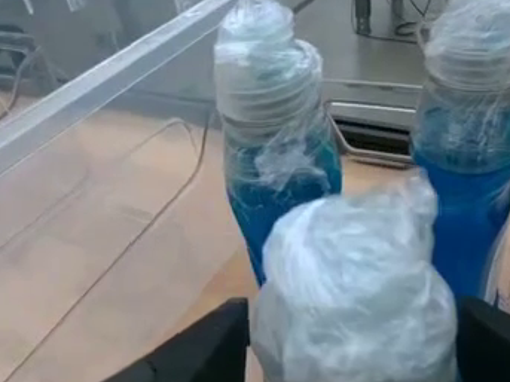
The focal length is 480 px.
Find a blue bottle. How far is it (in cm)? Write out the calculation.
Location: (365, 336)
Opposite edges: (259, 364), (457, 332)
Span in pixels = √((457 − 259)² + (364 − 332)²) = 201 px
Actual span ≈ 3.8 cm
Distance from the camera = focal length × actual span ÷ span in pixels = 480 × 3.8 ÷ 201 = 9.1 cm
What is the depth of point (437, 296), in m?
0.091
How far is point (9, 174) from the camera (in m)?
0.149
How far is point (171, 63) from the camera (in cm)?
19.7
